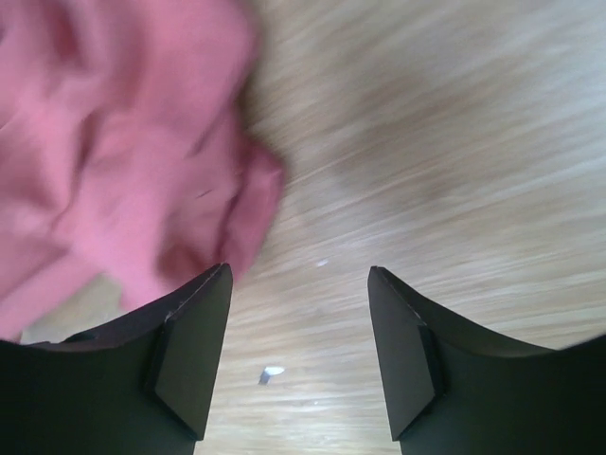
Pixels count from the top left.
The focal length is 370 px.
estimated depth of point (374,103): 15.9cm
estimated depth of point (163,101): 16.1cm
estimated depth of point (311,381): 25.0cm
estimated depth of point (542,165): 14.1cm
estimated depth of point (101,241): 19.0cm
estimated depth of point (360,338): 21.6cm
